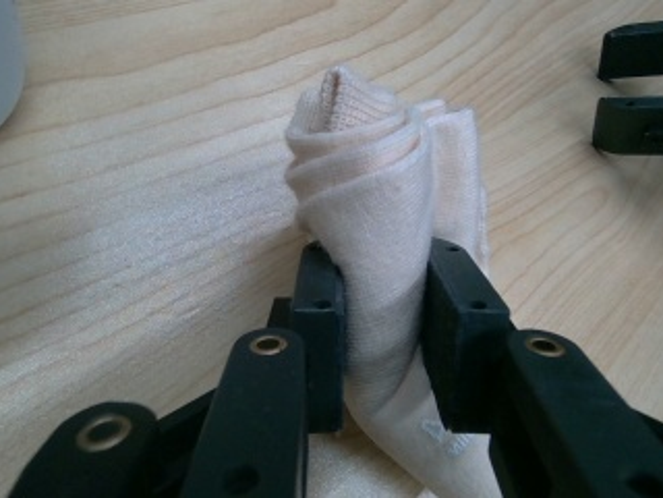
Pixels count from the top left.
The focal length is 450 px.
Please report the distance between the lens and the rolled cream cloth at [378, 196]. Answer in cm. approx. 8.0 centimeters
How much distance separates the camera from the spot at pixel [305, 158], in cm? approx. 8.5 centimeters
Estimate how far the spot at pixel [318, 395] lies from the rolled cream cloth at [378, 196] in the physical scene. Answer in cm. approx. 3.6 centimeters
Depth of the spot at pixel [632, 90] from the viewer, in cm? approx. 22.8 centimeters
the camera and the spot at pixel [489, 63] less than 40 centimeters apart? yes
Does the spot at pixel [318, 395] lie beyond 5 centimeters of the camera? yes
